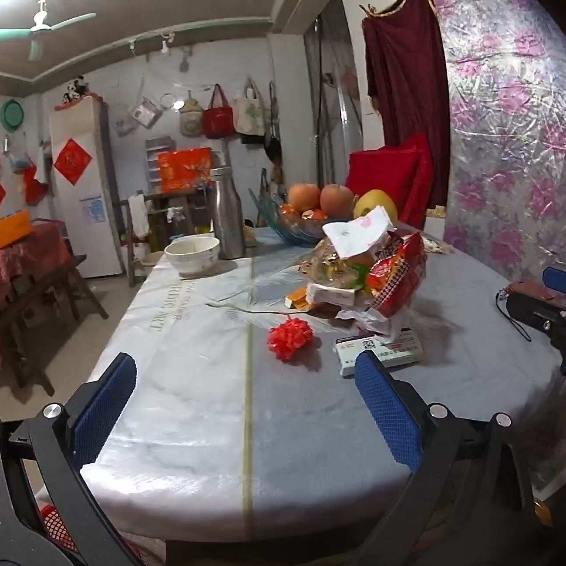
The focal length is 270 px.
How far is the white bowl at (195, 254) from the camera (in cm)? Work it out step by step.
Physical span: about 9.8 cm
Edge pixels: (168, 260), (218, 251)
Span in the image = sqrt((218 - 168)^2 + (260 - 251)^2) = 51 px
Depth = focal length * physical span / span in the image = 270 * 9.8 / 51 = 51.9 cm
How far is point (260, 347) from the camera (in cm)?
31.5
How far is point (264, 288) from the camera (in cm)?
45.0
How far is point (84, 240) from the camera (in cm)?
219.9
